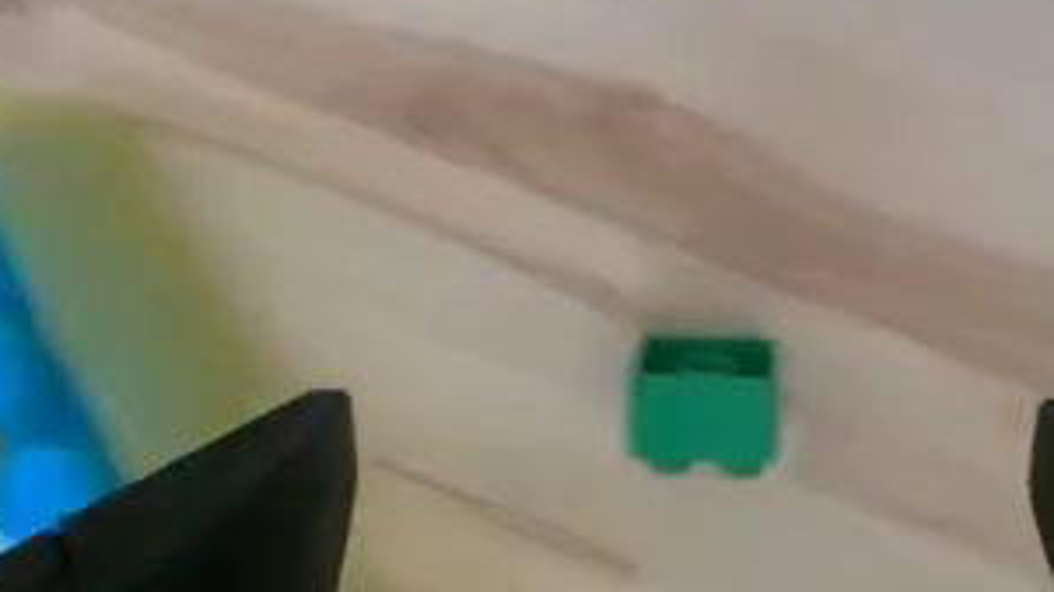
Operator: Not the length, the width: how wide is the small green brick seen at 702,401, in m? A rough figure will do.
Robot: 0.03 meters
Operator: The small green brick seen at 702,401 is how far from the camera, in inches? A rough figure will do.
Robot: 10 inches
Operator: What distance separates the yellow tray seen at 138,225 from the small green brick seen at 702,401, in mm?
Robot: 149 millimeters
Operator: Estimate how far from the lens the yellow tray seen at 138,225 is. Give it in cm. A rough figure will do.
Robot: 29 centimeters
